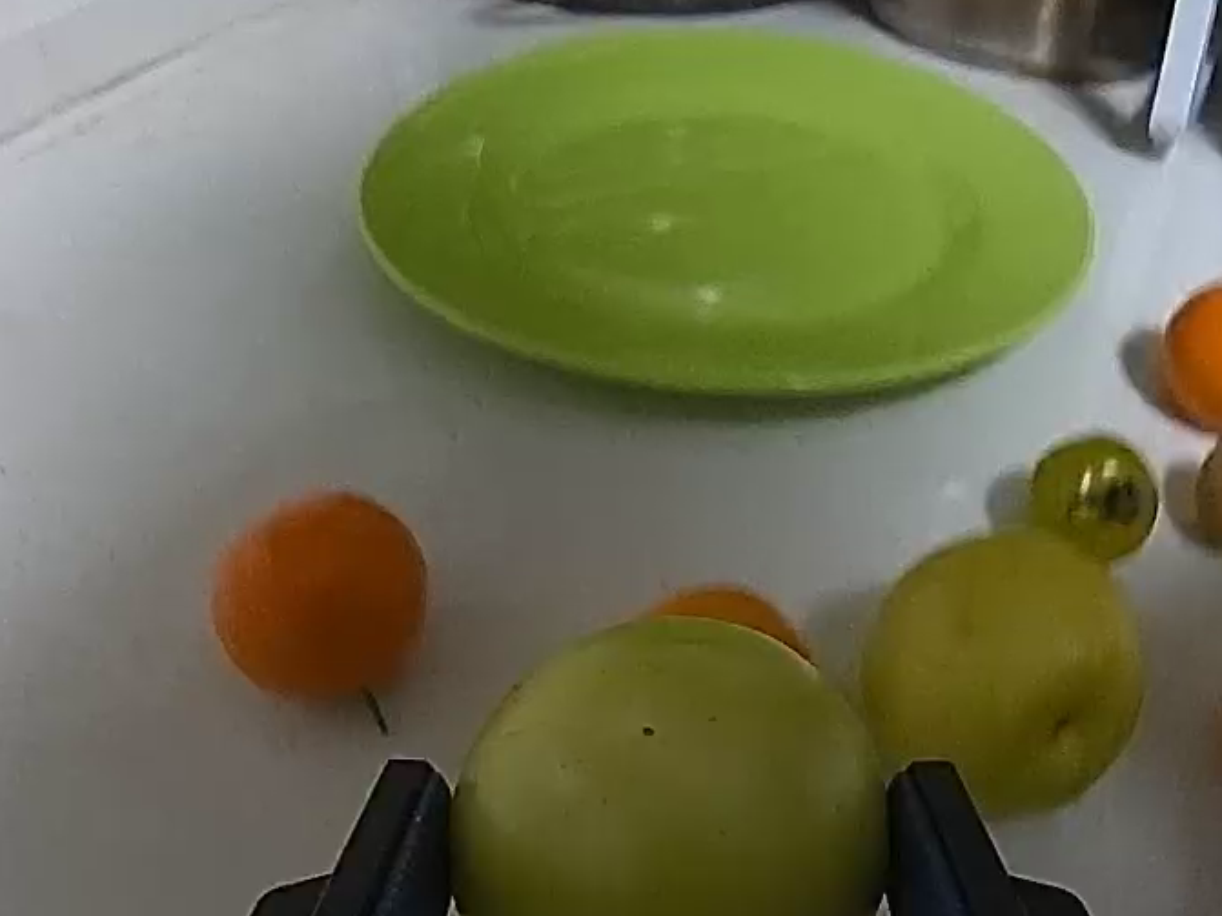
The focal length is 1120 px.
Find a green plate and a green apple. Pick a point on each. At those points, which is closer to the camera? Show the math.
Green plate: at (745, 213), depth ≈ 33.4 cm
Green apple: at (663, 838), depth ≈ 10.0 cm
Comparison: 10.0 < 33.4
Answer: green apple
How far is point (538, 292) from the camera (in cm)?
28.8
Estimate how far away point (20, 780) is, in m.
0.190
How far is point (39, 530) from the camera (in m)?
0.239
